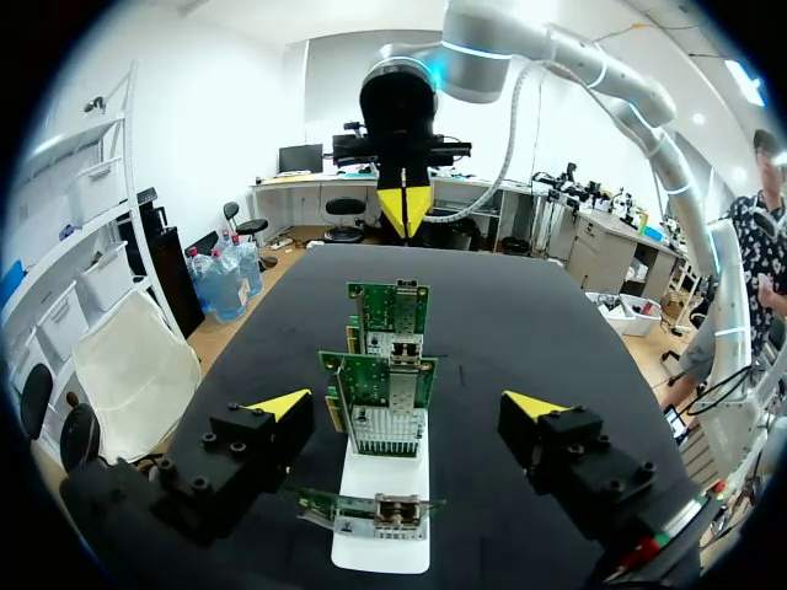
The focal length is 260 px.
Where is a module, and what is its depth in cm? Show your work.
Location: (378, 398)
Opposite edges: (326, 368), (435, 368)
Size in the image = 435 − 326 = 109 px
Actual size ≈ 6.3 cm
Distance = focal length × actual size / size in the image = 260 × 6.3 / 109 = 15.0 cm
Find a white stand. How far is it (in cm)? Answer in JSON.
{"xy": [367, 476], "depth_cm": 19.3}
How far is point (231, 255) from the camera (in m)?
1.471
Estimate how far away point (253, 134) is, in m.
1.971
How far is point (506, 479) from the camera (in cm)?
19.6
